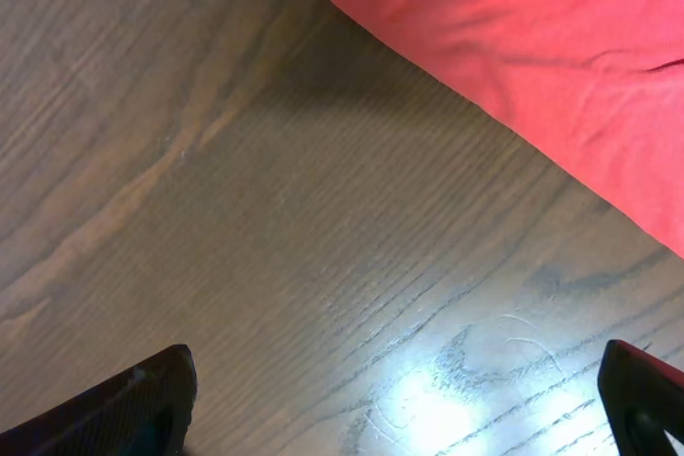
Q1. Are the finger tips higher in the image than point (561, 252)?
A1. No.

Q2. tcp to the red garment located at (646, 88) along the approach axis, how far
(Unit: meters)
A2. 0.150 meters.

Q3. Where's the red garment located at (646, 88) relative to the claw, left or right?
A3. Right.

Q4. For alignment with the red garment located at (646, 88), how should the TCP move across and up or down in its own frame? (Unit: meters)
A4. Right by 0.130 meters, up by 0.049 meters.

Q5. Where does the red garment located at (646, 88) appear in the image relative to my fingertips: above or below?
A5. Above.

